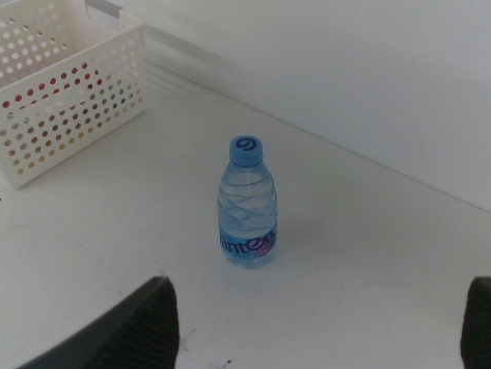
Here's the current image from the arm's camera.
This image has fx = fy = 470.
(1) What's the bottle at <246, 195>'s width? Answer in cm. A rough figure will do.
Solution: 6
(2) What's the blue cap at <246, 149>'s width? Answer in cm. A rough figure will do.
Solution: 3
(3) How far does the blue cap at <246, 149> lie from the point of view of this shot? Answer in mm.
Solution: 442
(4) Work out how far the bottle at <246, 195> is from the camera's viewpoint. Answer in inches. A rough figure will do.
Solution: 18
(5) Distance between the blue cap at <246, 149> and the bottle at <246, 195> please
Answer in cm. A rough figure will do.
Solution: 5
